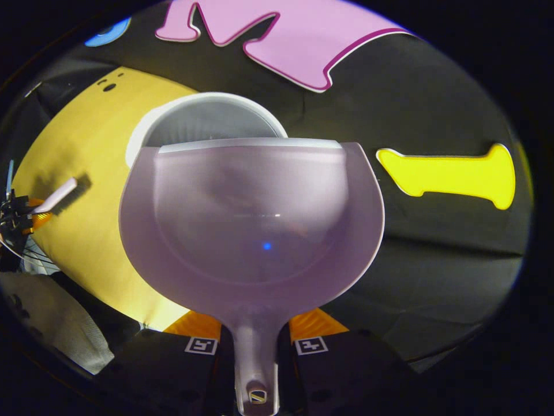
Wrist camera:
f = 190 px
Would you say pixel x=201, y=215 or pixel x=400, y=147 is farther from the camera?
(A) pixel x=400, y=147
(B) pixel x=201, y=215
(A) pixel x=400, y=147

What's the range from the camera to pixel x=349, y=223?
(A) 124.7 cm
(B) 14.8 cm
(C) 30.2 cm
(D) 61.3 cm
(B) 14.8 cm

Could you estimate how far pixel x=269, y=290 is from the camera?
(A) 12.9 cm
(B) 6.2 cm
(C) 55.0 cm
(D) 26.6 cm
(A) 12.9 cm

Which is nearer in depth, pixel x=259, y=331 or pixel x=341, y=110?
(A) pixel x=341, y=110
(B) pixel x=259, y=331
(B) pixel x=259, y=331

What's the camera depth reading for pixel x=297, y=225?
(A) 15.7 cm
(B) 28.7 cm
(A) 15.7 cm

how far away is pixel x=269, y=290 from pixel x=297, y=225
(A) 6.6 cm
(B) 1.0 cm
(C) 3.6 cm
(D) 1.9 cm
(A) 6.6 cm

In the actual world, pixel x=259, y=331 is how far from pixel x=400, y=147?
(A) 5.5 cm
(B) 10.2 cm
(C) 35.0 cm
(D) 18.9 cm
(C) 35.0 cm

